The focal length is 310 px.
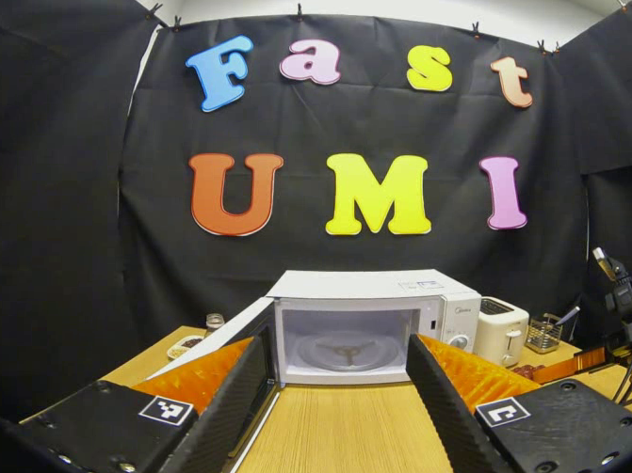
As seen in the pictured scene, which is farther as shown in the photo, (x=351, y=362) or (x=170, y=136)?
(x=170, y=136)

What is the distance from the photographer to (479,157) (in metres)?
0.91

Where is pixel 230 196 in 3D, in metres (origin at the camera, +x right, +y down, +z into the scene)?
(-0.279, -0.144, 0.940)

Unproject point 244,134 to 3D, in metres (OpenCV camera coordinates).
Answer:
(-0.248, -0.381, 0.940)

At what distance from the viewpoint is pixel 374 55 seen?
36.31 inches

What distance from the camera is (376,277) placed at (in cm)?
68.4

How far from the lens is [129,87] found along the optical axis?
792 millimetres

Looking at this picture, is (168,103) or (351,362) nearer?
(351,362)

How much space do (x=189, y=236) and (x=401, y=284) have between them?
671 mm

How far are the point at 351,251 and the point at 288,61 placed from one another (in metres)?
0.81

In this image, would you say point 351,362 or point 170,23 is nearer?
point 351,362

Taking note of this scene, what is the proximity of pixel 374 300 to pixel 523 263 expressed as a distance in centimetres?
72.6

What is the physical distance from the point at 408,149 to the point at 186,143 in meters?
0.76

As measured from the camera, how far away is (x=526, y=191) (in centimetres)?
88.9

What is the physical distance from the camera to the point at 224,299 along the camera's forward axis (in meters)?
0.93

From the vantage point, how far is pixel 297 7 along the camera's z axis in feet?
3.02

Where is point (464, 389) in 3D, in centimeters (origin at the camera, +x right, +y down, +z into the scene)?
(5.2, 6.6, 8.8)

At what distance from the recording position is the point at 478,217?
901 mm

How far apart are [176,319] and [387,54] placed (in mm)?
1339

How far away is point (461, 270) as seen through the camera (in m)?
0.91

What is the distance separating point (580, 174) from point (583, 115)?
0.29 m
